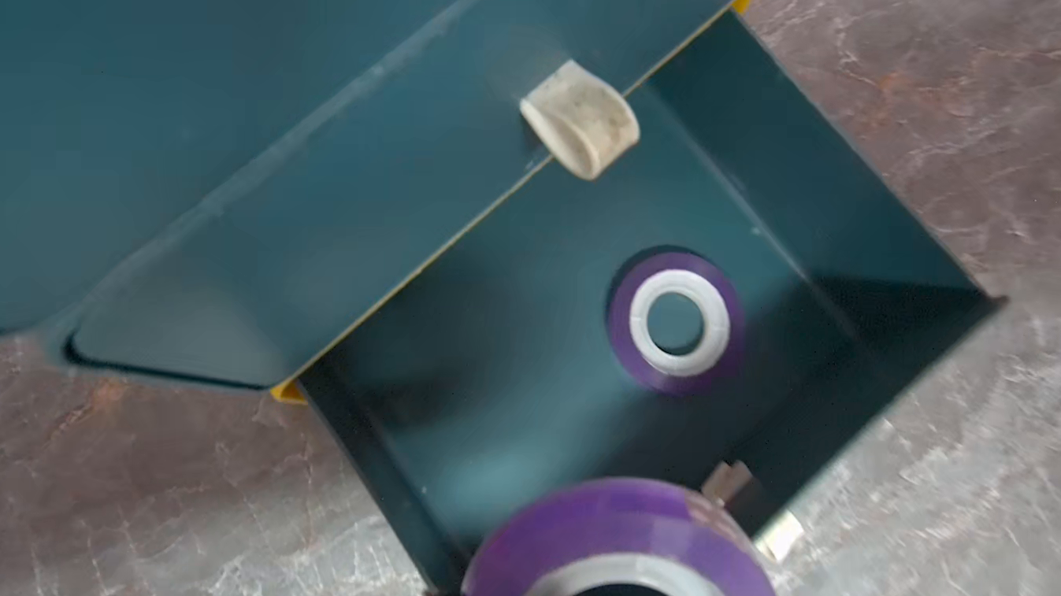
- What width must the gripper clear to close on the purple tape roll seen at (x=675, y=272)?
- 6 centimeters
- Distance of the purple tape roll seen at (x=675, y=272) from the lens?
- 22 centimeters
